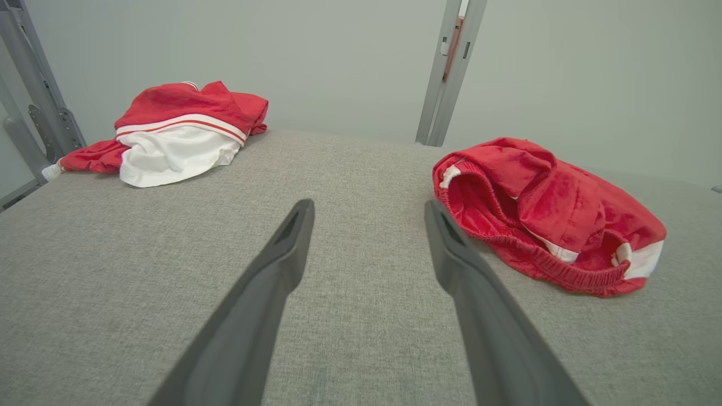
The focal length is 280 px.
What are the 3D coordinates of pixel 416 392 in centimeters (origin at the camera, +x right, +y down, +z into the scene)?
(3.3, 11.6, 15.8)

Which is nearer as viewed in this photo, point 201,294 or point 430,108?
point 201,294

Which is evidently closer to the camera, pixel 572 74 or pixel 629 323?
pixel 629 323

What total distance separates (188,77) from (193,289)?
685 millimetres

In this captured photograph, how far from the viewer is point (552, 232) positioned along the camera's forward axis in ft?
0.756

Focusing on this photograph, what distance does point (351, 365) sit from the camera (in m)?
0.166

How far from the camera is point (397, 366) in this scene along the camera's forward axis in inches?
6.59

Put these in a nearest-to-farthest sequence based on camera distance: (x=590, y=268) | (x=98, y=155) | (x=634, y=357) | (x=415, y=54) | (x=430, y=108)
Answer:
1. (x=634, y=357)
2. (x=590, y=268)
3. (x=98, y=155)
4. (x=415, y=54)
5. (x=430, y=108)

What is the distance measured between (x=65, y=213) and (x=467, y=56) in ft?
2.410

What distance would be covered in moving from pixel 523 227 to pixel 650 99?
0.773 metres

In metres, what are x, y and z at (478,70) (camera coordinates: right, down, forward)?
(0.278, -0.293, 0.649)

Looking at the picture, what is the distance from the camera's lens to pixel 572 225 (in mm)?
227

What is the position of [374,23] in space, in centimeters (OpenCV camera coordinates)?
(3.0, -38.0, 60.9)

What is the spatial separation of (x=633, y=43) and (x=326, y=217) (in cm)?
82.8

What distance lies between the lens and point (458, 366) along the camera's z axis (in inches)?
6.70

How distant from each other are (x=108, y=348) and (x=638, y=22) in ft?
3.279

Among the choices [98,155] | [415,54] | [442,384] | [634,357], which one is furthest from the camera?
[415,54]

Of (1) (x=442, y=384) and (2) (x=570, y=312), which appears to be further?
(2) (x=570, y=312)

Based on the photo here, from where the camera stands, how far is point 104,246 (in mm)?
215

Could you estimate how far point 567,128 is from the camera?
28.24 inches

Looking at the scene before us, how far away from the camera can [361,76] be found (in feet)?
2.207

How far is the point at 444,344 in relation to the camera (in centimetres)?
18.0

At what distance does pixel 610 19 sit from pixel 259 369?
34.62 inches
